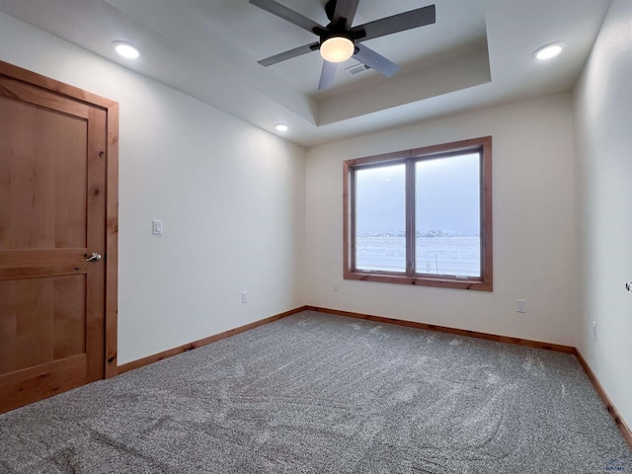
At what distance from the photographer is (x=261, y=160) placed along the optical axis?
12.4ft

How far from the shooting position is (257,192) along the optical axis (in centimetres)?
371

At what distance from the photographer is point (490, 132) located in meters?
3.23

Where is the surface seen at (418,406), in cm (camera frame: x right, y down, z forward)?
(65, 108, 193)

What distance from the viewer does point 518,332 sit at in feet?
10.0

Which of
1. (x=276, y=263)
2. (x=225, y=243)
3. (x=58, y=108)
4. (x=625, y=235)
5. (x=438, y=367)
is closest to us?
(x=625, y=235)

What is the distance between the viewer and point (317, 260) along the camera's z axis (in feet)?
14.5

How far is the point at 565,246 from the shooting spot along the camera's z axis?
2.87 meters

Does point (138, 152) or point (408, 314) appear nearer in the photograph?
point (138, 152)

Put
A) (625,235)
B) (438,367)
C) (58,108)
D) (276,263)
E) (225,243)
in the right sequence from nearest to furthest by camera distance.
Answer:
(625,235)
(58,108)
(438,367)
(225,243)
(276,263)

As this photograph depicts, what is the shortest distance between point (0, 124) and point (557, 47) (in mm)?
3769

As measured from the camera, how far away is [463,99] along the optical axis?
302 centimetres

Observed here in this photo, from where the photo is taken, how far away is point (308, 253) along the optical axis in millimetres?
4520

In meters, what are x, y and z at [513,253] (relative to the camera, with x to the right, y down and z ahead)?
(2.02, 0.17, 3.09)

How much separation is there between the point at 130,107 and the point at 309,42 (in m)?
1.62

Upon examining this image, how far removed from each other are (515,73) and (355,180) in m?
2.14

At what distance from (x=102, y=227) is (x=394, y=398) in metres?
2.46

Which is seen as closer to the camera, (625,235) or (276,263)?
(625,235)

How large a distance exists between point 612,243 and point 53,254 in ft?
11.8

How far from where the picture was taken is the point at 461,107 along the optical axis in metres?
3.21

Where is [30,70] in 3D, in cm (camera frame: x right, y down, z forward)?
(-186, -108, 197)

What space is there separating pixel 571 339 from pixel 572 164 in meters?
1.63

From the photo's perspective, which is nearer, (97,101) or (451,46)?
(97,101)
